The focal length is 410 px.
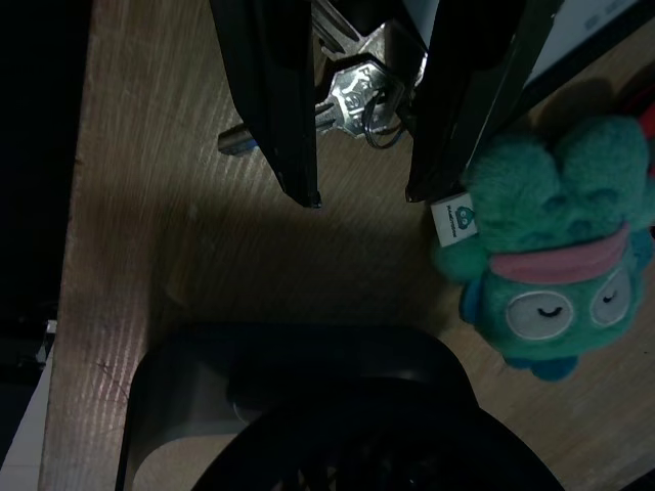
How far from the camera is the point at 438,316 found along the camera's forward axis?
0.215 meters

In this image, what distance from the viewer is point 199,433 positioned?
222mm

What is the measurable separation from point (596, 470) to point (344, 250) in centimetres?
49.5

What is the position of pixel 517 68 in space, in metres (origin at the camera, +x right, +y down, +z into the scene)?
(0.031, -0.032, 0.068)

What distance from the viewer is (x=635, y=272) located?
16.4 centimetres

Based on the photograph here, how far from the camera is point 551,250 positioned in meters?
0.145

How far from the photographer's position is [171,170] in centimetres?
13.2

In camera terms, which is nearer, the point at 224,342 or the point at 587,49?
the point at 587,49

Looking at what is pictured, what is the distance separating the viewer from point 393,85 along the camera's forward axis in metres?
0.127

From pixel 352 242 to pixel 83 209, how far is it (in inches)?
3.86

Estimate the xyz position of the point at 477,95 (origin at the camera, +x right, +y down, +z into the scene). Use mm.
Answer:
(26, -28, 71)

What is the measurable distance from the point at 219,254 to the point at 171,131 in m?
0.051

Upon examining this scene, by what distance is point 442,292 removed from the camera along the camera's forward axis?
20.3 centimetres

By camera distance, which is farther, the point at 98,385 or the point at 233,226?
the point at 98,385

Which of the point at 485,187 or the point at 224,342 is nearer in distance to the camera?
the point at 485,187

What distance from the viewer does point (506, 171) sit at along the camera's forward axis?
138 mm

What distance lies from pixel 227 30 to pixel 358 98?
0.234ft
